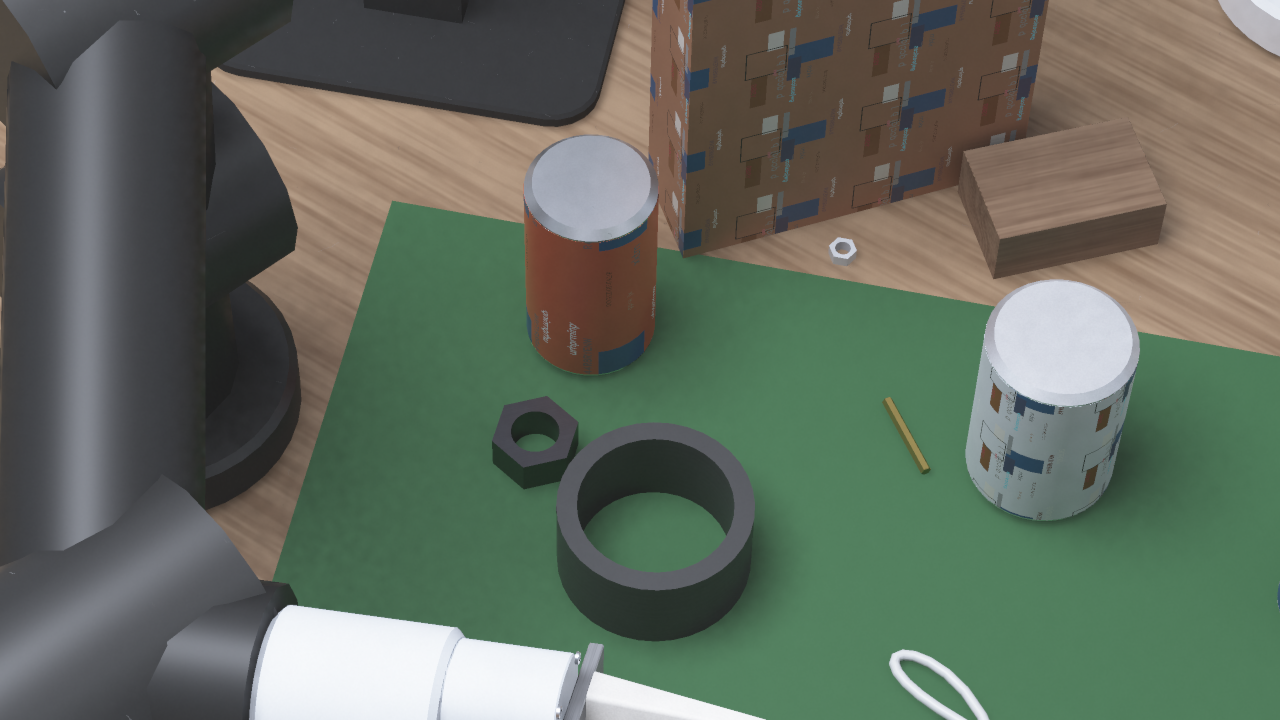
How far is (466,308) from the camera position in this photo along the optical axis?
178.4 cm

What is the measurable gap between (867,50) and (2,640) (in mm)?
606

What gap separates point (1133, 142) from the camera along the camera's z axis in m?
1.808

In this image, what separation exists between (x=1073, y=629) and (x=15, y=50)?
59.5cm

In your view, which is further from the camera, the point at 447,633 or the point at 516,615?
the point at 516,615

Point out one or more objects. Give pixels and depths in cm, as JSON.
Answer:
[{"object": "can", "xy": [1051, 399], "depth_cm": 162.6}]

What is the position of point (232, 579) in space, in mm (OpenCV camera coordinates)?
(-156, 84, 1317)

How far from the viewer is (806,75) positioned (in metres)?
1.712

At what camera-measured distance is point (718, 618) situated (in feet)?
5.502

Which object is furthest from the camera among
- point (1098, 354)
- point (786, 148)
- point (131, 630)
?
point (786, 148)

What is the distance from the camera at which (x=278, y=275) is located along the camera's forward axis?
1.795 meters

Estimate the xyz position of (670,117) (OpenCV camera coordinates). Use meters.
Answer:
(0.015, -0.123, 1.746)

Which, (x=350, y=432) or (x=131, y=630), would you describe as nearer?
(x=131, y=630)

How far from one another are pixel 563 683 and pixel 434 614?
38.6cm

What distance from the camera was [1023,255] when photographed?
5.869ft

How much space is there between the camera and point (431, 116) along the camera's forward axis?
185.7 centimetres

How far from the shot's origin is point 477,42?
1.874 meters

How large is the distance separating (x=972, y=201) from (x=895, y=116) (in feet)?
0.242
